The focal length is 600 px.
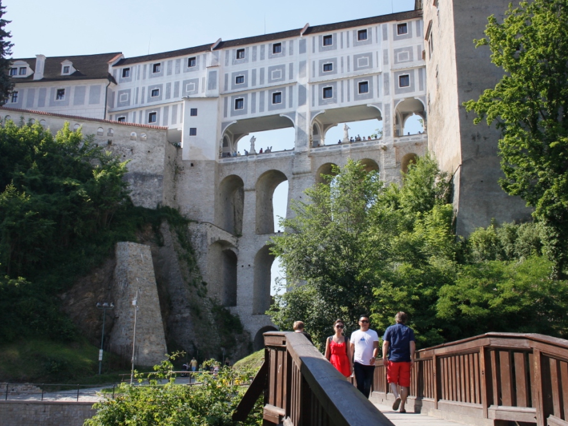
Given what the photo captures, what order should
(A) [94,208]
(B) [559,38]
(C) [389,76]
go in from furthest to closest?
1. (C) [389,76]
2. (A) [94,208]
3. (B) [559,38]

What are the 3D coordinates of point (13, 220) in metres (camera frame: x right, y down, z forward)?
(-14.74, 0.40, 32.82)

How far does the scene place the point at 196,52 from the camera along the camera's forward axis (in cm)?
4971

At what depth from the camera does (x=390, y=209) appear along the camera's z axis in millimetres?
27586

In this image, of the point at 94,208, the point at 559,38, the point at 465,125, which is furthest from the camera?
the point at 94,208

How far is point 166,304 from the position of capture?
39.2m

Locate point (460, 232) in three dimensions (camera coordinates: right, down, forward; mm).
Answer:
(7029, 779, 23871)

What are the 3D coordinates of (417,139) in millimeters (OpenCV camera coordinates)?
(9081, -4979, 40996)

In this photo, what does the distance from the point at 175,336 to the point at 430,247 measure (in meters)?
21.1

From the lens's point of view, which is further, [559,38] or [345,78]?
[345,78]

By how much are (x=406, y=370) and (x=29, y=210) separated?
1162 inches

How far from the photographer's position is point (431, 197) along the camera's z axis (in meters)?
27.3

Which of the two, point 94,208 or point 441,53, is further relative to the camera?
point 94,208

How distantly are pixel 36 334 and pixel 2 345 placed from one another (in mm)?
1739

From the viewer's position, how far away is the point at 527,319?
1718 cm

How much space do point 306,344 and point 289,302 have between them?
56.4ft

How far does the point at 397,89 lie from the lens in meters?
42.9

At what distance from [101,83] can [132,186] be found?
1214cm

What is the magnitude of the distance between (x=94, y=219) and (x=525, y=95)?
26169 mm

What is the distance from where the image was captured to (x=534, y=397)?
5.63 meters

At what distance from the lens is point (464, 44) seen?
25.9m

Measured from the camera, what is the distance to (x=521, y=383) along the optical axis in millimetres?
6064
